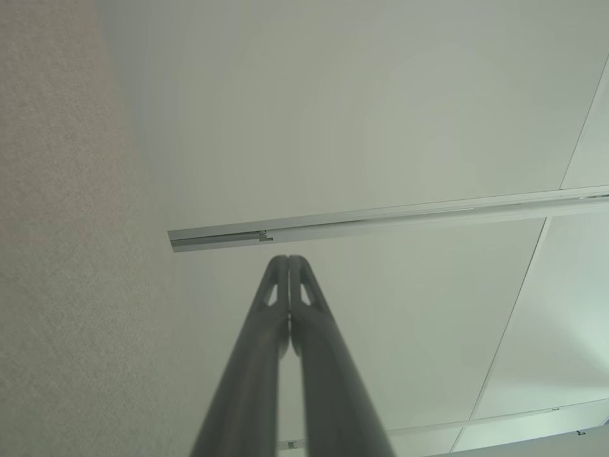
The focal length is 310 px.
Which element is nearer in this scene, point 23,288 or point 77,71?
point 23,288

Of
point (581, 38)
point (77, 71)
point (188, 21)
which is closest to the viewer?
point (77, 71)

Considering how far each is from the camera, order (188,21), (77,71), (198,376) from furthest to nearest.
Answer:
(188,21) > (198,376) > (77,71)

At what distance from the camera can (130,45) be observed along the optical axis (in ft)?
1.843

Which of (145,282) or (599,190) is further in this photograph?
(599,190)

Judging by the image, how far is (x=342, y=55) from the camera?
2.061ft

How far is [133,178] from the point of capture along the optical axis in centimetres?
33.5

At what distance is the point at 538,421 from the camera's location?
51.05 inches

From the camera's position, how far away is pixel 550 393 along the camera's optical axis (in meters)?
1.275

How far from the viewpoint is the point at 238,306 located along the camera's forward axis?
87.6 cm

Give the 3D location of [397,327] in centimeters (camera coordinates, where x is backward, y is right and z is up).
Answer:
(-98.3, 29.7, -31.6)

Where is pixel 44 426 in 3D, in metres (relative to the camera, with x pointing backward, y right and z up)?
(-0.165, -0.154, -0.117)

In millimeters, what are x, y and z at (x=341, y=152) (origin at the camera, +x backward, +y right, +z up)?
(-720, 85, 176)

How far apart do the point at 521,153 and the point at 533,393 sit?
3.545 ft

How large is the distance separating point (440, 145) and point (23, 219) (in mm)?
776

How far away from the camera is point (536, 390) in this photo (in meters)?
1.246

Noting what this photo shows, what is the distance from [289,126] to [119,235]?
0.477 meters

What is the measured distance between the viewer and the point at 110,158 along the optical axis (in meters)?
0.289

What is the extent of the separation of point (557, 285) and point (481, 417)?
68.9 cm

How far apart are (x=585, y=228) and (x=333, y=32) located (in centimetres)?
91.0

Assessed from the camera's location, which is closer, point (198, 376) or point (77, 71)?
point (77, 71)

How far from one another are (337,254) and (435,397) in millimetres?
783

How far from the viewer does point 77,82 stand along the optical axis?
0.248m
